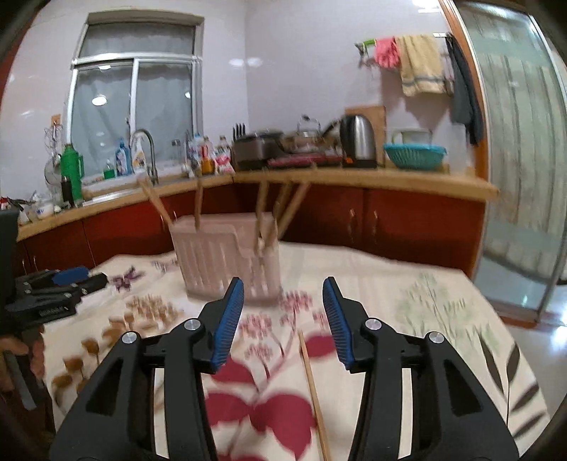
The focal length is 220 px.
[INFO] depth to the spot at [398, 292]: 35.5 centimetres
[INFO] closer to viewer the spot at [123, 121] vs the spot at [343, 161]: the spot at [343, 161]
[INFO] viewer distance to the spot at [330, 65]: 108.9 centimetres
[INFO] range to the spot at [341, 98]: 112.5 centimetres
